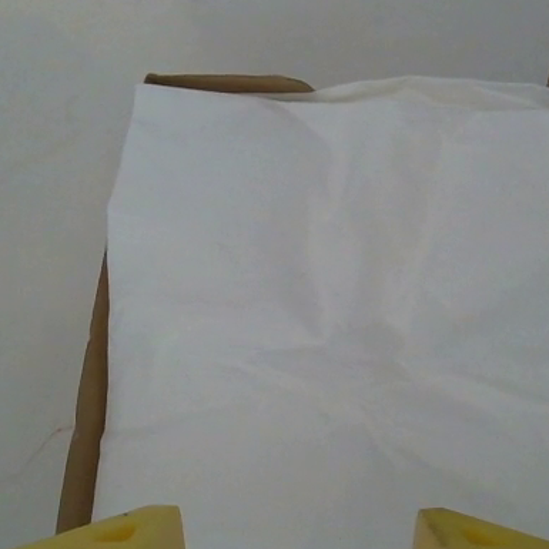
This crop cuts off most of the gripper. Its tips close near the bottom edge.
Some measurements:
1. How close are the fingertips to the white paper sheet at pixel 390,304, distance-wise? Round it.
About 11 cm.
